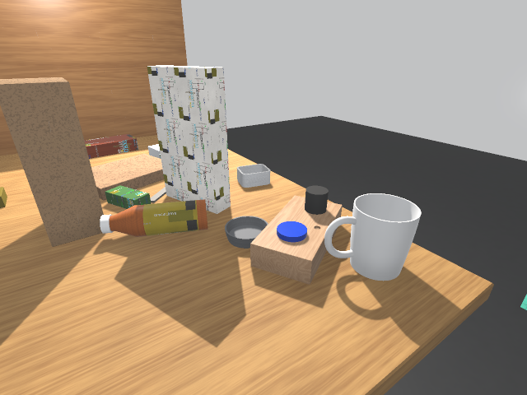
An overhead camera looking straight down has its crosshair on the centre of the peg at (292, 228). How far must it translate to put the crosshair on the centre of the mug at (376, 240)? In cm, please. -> approx. 12 cm
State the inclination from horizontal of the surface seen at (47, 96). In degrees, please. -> approx. 90 deg
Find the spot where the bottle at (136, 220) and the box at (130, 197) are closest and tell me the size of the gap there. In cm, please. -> approx. 6 cm
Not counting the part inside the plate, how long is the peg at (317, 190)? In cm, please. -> approx. 4 cm
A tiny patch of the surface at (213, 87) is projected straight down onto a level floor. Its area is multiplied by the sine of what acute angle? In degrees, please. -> approx. 0 deg
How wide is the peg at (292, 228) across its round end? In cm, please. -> approx. 4 cm
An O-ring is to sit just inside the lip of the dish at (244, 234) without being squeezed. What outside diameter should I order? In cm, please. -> approx. 7 cm
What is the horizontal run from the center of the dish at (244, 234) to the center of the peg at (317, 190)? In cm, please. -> approx. 12 cm
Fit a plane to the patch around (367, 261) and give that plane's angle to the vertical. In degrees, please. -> approx. 5 deg
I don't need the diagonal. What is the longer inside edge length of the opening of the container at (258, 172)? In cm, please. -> approx. 6 cm
